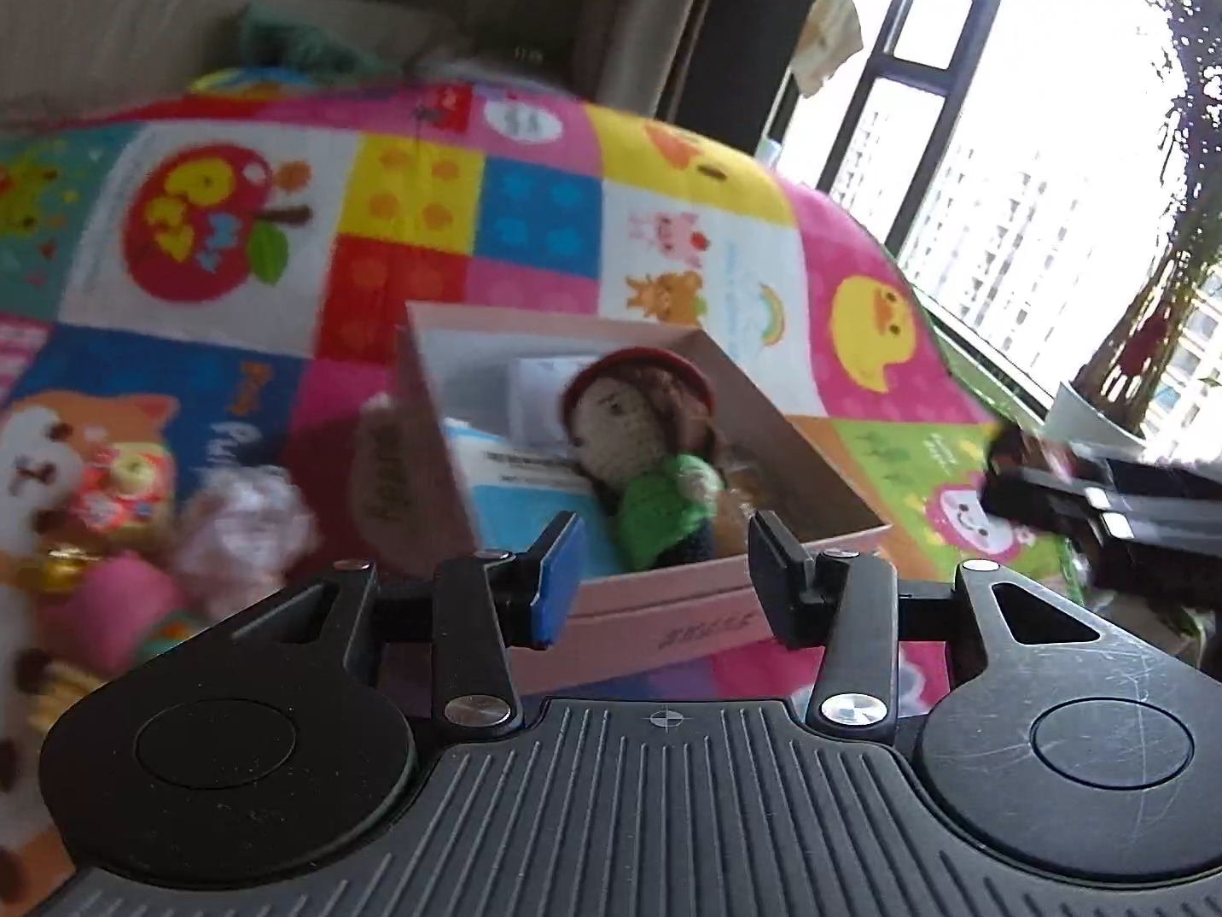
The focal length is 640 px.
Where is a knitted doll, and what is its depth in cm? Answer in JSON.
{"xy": [641, 410], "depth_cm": 29.2}
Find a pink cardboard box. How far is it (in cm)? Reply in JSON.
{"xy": [456, 352], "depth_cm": 34.1}
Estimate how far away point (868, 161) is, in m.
3.022
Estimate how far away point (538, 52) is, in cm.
101.6
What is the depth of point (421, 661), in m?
0.213
